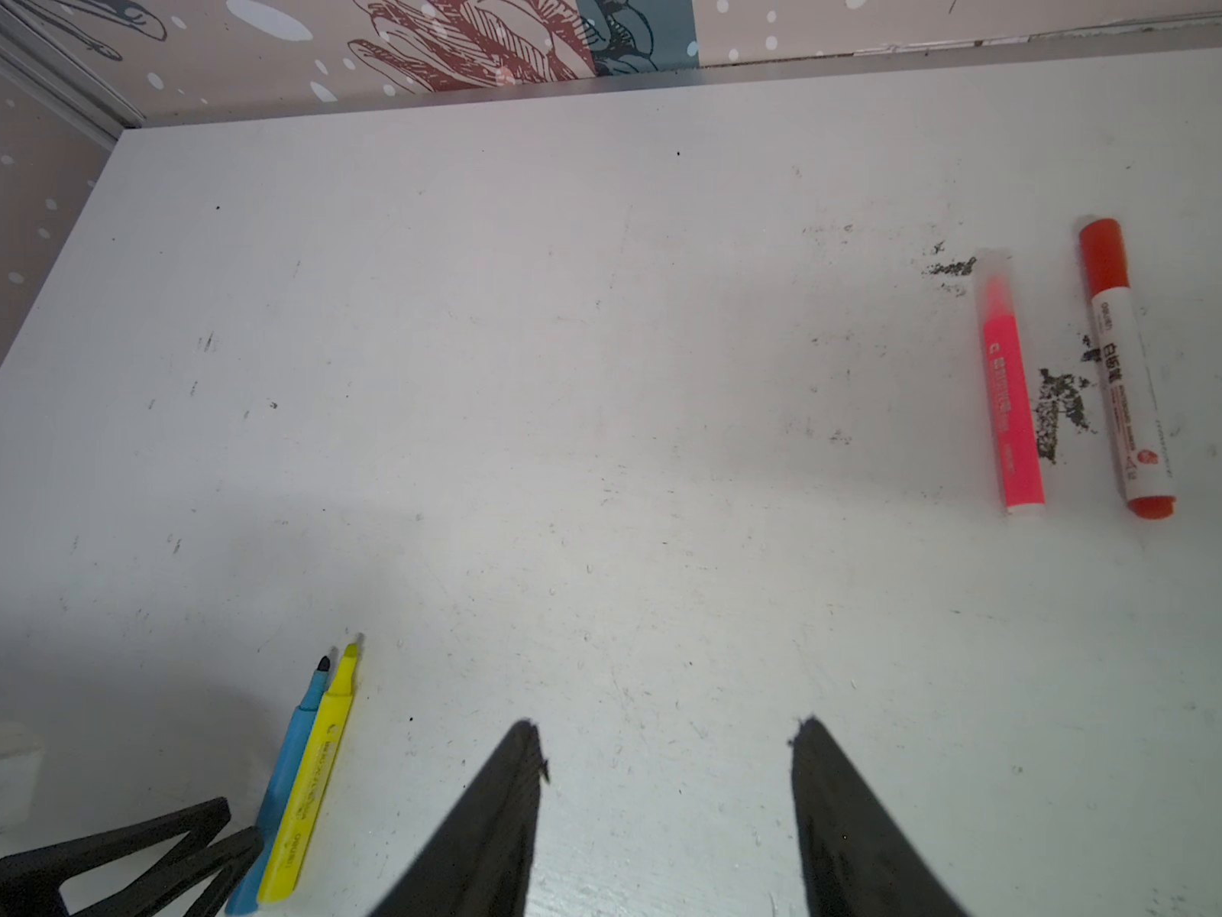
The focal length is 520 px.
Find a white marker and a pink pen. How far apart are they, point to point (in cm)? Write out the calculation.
White marker: pixel (1129, 380), depth: about 24.3 cm
Pink pen: pixel (1010, 398), depth: about 25.3 cm
Offset across the image: about 5.0 cm
Depth offset = 25.3 - 24.3 = 1.0 cm
Distance = sqrt(offset across the image^2 + depth offset^2) = sqrt(5.0^2 + 1.0^2) = 5.1 cm
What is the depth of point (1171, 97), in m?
0.293
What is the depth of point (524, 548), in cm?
30.1
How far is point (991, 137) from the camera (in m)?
0.311
